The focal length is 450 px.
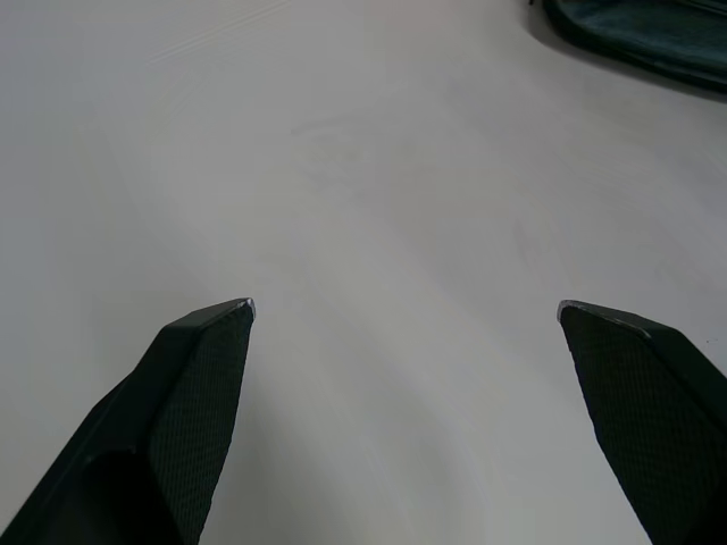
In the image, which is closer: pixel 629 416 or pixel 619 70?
pixel 629 416

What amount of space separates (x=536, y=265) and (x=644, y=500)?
16.0 centimetres

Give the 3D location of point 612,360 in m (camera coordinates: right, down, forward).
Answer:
(0.046, 0.016, 0.081)

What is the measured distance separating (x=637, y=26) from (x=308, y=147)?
0.231 m

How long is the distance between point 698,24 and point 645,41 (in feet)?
0.144

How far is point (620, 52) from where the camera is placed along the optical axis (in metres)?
0.290

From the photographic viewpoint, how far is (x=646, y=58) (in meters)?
0.286

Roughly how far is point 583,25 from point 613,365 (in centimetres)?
28.9

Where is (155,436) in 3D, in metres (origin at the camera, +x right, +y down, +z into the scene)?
(-0.027, 0.022, 0.058)

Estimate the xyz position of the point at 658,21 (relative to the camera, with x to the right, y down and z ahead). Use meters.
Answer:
(0.196, -0.167, 0.293)

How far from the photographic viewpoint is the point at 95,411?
0.206 feet

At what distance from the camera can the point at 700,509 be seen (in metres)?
0.062

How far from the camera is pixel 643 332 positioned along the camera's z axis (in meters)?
0.074

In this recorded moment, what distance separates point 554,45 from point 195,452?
34.5 cm

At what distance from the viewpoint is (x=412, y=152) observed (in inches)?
10.31

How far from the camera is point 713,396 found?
61 mm

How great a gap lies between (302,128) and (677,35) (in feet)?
0.824

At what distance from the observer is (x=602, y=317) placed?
3.34 inches

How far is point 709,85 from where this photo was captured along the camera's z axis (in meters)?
0.284
